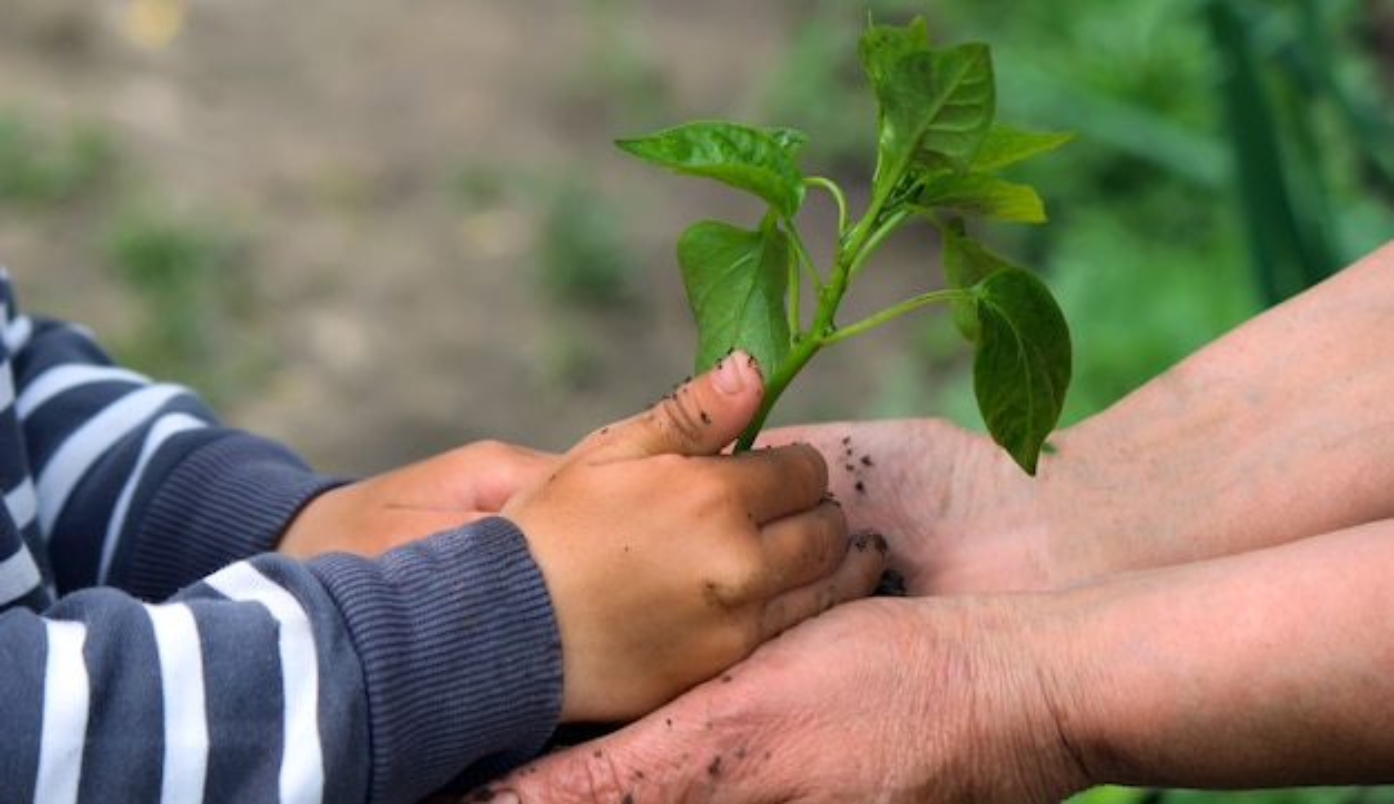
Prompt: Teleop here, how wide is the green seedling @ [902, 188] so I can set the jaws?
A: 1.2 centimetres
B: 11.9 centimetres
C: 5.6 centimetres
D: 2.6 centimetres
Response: B

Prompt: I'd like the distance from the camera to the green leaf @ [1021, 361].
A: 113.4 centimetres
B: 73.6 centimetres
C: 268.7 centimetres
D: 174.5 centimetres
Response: B

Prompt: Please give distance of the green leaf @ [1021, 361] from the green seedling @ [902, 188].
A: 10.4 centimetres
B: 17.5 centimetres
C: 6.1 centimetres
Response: C

